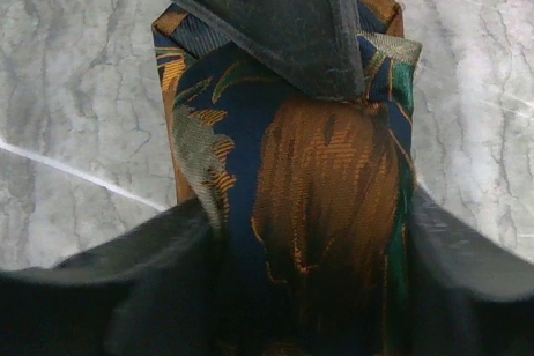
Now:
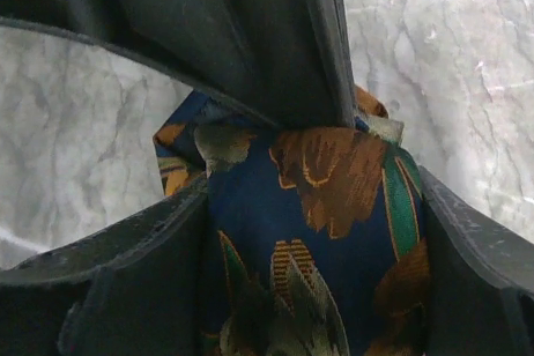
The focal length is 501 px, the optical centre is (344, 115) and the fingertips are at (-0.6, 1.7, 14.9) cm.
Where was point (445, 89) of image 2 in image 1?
out of view
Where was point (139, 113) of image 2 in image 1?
[130, 19]
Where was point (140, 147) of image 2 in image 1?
[132, 53]
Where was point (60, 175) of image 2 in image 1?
[51, 82]
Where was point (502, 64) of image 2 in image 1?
out of view
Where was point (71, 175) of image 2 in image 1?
[61, 81]
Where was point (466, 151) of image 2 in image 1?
[477, 55]
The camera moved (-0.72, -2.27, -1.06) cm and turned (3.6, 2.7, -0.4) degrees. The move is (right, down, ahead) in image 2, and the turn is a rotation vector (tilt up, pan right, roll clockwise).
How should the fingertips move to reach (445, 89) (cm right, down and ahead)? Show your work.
Match in image 1: out of view, so can't triangulate
Depth by eye ≈ 18.9 cm
Right of the camera = (x − centre x) × depth ÷ focal length = (445 − 344) × 18.9 ÷ 501 = 3.8 cm
Down from the camera = (y − centre y) × depth ÷ focal length = (89 − 115) × 18.9 ÷ 501 = -1.0 cm
From the fingertips = (right, down, depth) − fingertips = (3.8, -1.0, 18.9) − (-0.6, 1.7, 14.9) = (4.4, -2.7, 4.0) cm
Between the fingers? no
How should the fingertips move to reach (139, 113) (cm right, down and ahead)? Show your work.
Match in image 1: (130, 19)
Lens distortion: small
Corrected for the turn = (130, 19) rotated by (-3.6, -2.7, 0.4) degrees = (104, 48)
Shift in y = 48 − 113 = -65 px
Pixels from centre = 48 − 115 = -67 px
Depth = (focal length × move down − pixels from centre × move ahead) ÷ shift = (501 × (-2.27) − (-67) × (-1.06)) ÷ (-65) = (-1137.27 − 71.02) ÷ (-65) = -1208.29 ÷ (-65) = 18.6 cm
Right of the camera = (x − centre x) × depth ÷ focal length = (139 − 344) × 18.6 ÷ 501 = -7.6 cm
Down from the camera = (y − centre y) × depth ÷ focal length = (113 − 115) × 18.6 ÷ 501 = -0.1 cm
From the fingertips = (right, down, depth) − fingertips = (-7.6, -0.1, 18.6) − (-0.6, 1.7, 14.9) = (-7.0, -1.8, 3.7) cm
Between the fingers? no
